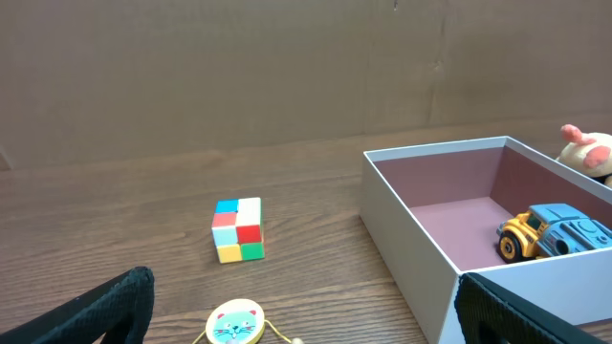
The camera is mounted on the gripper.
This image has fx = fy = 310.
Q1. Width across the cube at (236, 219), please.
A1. About 5 cm

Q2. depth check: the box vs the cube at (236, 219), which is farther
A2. The box

